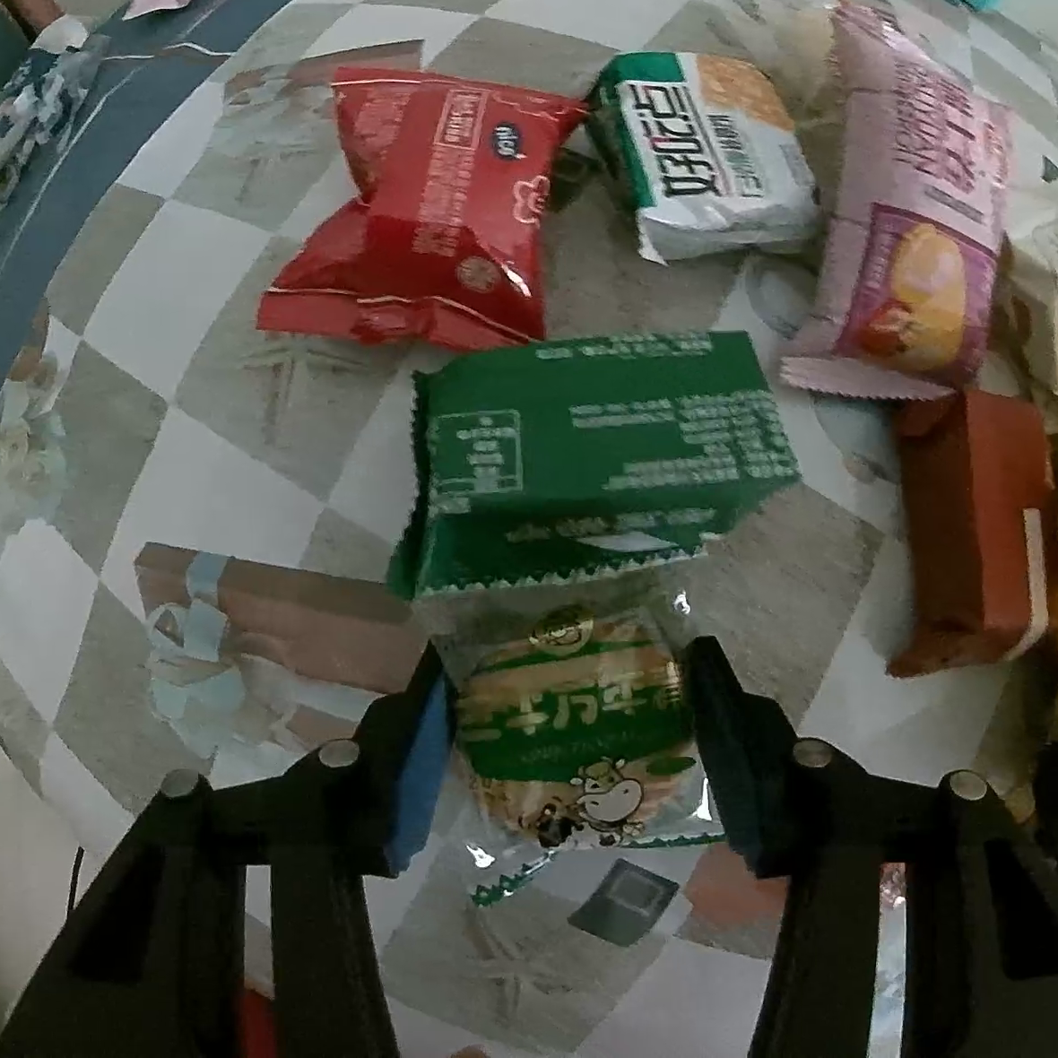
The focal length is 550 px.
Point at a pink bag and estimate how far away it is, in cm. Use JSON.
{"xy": [897, 323], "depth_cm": 10.8}
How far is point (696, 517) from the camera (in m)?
0.101
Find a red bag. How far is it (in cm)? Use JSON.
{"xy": [434, 254], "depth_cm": 10.6}
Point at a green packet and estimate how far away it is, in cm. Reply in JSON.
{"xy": [588, 456], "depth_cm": 9.6}
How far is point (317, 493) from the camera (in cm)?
12.9
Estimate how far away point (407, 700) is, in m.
0.089
